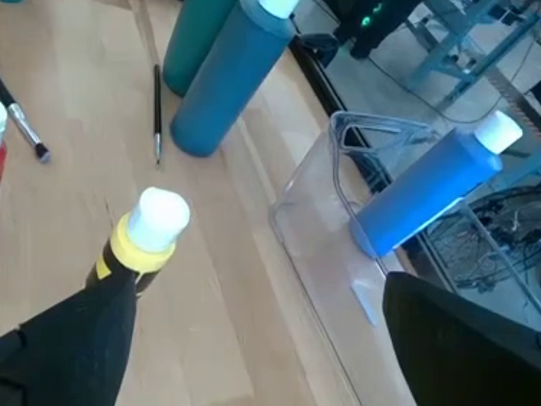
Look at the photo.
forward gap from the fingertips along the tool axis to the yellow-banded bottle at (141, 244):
11.8 centimeters.
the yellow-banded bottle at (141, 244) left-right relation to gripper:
Left.
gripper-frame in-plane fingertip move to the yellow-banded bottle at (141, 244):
Left 5.1 centimeters, down 4.3 centimeters.
